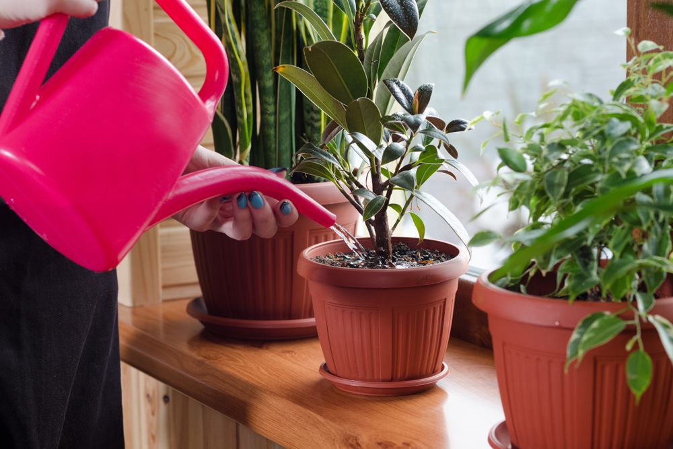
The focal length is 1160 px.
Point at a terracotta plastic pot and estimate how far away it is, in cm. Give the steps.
Position in the image: (383, 320)
Edges: (316, 320), (451, 318)
Size in the image = √((451 − 316)² + (320 − 318)²) = 135 px
Physical size ≈ 14.4 cm
Depth = focal length × physical size ÷ size in the image = 1160 × 14.4 ÷ 135 = 123.7 cm
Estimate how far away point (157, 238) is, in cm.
170.1
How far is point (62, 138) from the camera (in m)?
0.964
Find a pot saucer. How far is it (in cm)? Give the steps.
Position in the image: (252, 325)
Edges: (187, 313), (316, 334)
Size in the image = √((316 − 187)² + (334 − 313)²) = 131 px
Physical size ≈ 16.7 cm
Depth = focal length × physical size ÷ size in the image = 1160 × 16.7 ÷ 131 = 147.9 cm
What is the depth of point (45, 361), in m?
1.365
